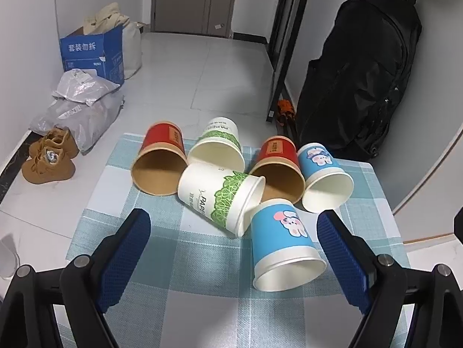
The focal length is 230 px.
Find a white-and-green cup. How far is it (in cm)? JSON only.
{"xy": [220, 193], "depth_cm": 22.4}
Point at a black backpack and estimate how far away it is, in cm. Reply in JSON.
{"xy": [357, 76], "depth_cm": 38.6}
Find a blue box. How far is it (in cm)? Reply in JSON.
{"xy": [92, 56], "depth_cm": 91.4}
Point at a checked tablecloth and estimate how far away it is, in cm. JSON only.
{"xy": [196, 291], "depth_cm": 19.6}
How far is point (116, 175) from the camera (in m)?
0.281
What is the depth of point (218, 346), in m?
0.156
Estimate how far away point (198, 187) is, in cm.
23.4
